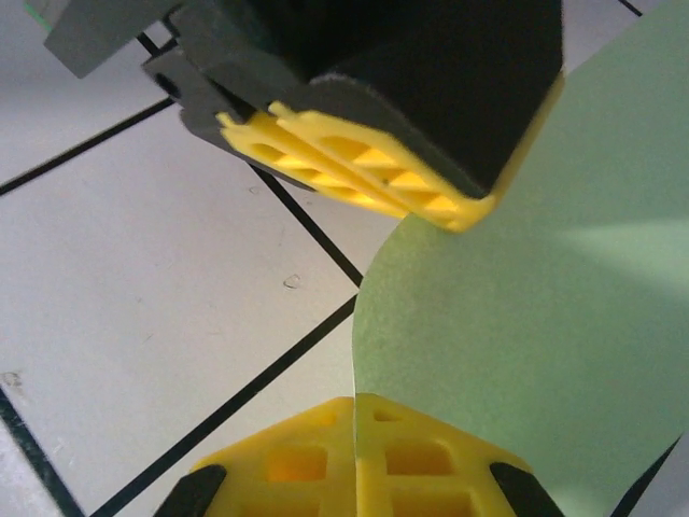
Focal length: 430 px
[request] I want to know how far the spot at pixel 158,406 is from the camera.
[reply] 0.12 metres.
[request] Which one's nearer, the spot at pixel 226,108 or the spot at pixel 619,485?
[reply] The spot at pixel 226,108.
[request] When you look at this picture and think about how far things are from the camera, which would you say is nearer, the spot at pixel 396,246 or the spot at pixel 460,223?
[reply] The spot at pixel 460,223.
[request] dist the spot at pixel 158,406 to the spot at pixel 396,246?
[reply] 0.08 metres.
